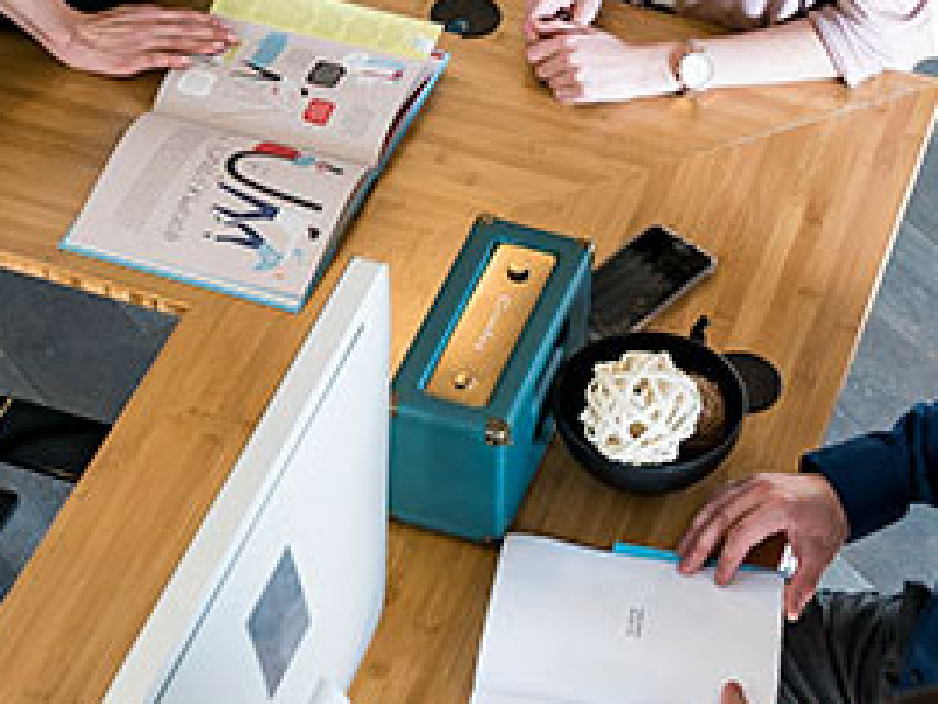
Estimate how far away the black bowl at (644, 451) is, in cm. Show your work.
Edges: (547, 399), (776, 399)
Physical span parallel to the image plane ≈ 21.6 cm
Span in pixels = 776 - 547 = 229 px
Focal length ≈ 2260 px
Distance from the camera = focal length · physical span / span in pixels = 2260 · 21.6 / 229 = 213.2 cm
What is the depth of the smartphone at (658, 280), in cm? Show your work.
Edges: (591, 334), (701, 247)
Physical span parallel to the image plane ≈ 14.2 cm
Span in pixels = √((701 - 591)² + (334 - 247)²) = 140 px
Distance from the camera = focal length · physical span / span in pixels = 2260 · 14.2 / 140 = 229.2 cm
